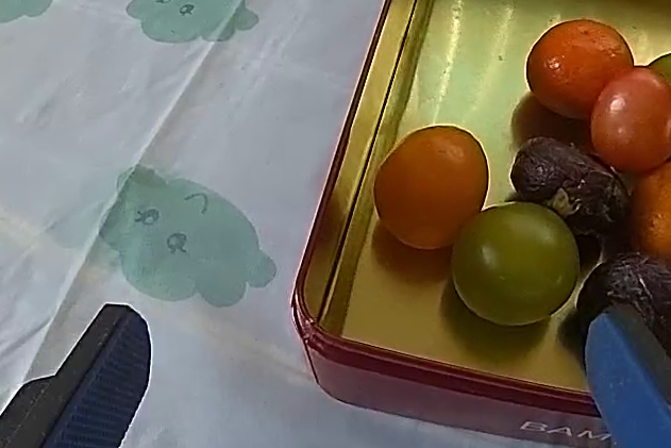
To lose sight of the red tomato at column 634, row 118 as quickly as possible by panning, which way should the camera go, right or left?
left
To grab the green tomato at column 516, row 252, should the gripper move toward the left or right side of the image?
right
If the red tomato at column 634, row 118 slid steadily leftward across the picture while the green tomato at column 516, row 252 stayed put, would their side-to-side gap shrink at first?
yes
